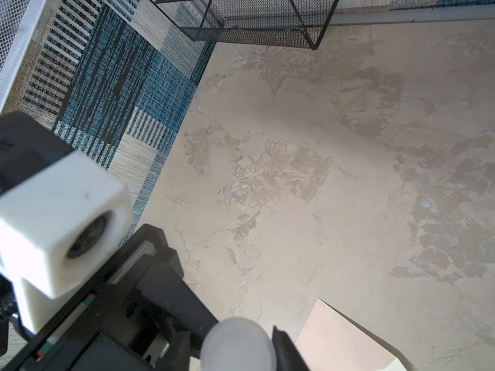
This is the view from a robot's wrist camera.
Query: Would the left arm have the shorter reach to the envelope, if arms stood at the photo's left and right edges?
Result: No.
Query: For the quickest grab of the envelope, should the gripper parked at the right or left edge of the picture be used?
Result: Right.
